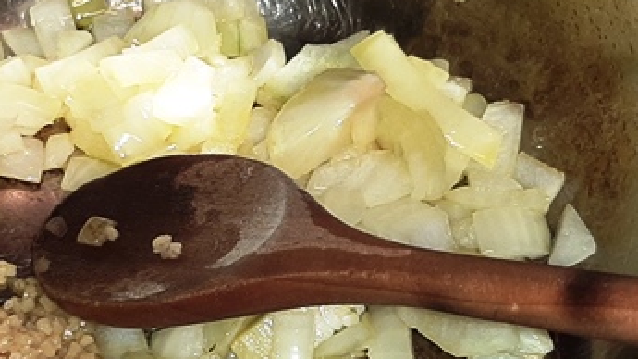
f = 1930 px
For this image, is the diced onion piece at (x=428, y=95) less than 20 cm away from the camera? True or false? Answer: false
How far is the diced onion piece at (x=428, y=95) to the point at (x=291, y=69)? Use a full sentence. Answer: The straight-line distance between the diced onion piece at (x=428, y=95) and the point at (x=291, y=69) is 3.1 cm.
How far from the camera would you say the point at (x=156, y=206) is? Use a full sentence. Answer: The distance from the camera to the point at (x=156, y=206) is 33.6 cm.
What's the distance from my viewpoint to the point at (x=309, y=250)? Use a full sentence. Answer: The point at (x=309, y=250) lies at roughly 31.7 cm from the camera.
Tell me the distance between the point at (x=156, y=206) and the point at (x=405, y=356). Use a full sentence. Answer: The distance separating the point at (x=156, y=206) and the point at (x=405, y=356) is roughly 5.1 cm.
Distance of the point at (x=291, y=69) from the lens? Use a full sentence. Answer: As far as I can tell, the point at (x=291, y=69) is 37.9 cm from the camera.
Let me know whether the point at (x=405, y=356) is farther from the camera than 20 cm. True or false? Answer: true
